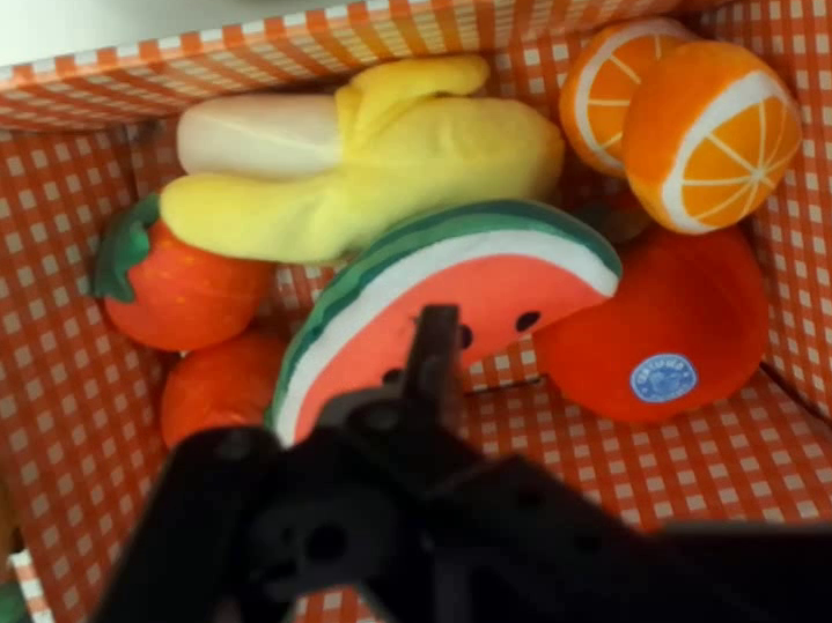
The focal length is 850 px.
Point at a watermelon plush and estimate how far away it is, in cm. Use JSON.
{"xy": [505, 259], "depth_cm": 23.7}
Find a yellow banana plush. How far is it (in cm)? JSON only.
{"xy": [443, 149], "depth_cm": 27.1}
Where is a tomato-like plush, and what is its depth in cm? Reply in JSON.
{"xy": [181, 294], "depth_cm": 26.6}
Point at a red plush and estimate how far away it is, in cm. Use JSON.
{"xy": [649, 354], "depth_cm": 25.9}
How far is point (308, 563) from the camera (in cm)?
11.4
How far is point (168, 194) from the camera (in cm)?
25.7
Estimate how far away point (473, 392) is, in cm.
33.8
